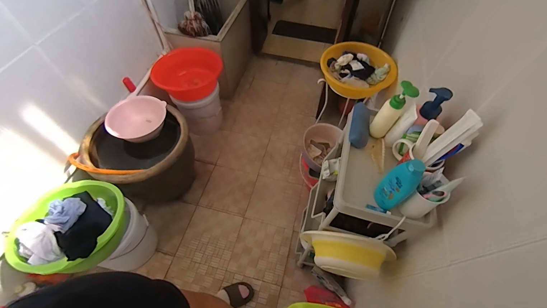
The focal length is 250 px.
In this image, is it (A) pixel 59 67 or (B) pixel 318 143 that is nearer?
(A) pixel 59 67

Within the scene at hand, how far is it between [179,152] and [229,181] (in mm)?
640

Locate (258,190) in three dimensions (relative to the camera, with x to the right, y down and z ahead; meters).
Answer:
(-0.113, 0.270, 1.823)

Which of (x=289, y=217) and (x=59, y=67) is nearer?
(x=59, y=67)

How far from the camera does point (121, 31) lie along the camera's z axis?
137.9cm

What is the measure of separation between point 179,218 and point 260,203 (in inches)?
21.27

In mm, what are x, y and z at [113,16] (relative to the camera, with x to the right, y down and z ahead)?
(-837, -721, 1288)

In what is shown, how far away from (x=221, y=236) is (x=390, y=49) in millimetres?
1931

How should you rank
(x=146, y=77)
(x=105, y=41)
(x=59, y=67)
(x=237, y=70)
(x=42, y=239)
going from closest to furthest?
(x=42, y=239) < (x=59, y=67) < (x=105, y=41) < (x=146, y=77) < (x=237, y=70)

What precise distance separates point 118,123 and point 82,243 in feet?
2.37

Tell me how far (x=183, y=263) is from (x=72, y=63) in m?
1.16

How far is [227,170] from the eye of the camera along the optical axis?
1.87 metres

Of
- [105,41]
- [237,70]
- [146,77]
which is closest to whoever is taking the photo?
[105,41]

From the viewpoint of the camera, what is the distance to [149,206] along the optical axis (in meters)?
1.60

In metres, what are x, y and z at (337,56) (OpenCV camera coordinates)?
(0.384, -0.585, 1.476)

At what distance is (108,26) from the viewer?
1.27 metres

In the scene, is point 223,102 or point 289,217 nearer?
point 289,217

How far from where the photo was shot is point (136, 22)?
1462 millimetres

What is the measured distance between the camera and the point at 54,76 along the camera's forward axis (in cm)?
110.9

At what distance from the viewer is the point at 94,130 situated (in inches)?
50.74

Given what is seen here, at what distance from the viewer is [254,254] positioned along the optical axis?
1.50 metres

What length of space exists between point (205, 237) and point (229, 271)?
10.12 inches

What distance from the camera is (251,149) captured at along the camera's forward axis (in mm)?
2052
